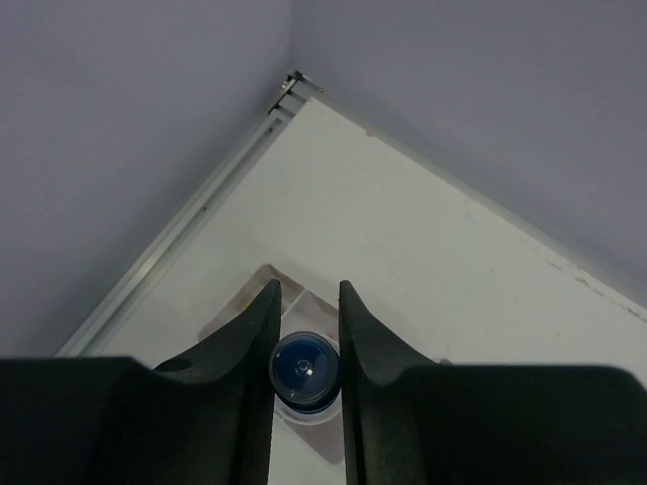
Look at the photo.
Weighing pixel (530,148) against pixel (42,158) for camera distance, the nearer is pixel (42,158).
In camera coordinates, pixel (367,200) has a depth of 48.2cm.
The picture puts pixel (119,66) at a depth of 27.5cm.
The 3D distance between pixel (68,327) and pixel (530,148) comes to 53.0cm.
Between pixel (42,158) and pixel (595,148), the distance is 48.1cm.
The distance between the camera and pixel (101,388) comes out to 3.7cm.
The Euclidean distance from pixel (101,388) to pixel (367,200) measures 45.5cm.
From the lens, pixel (68,327) is about 40.2cm away.
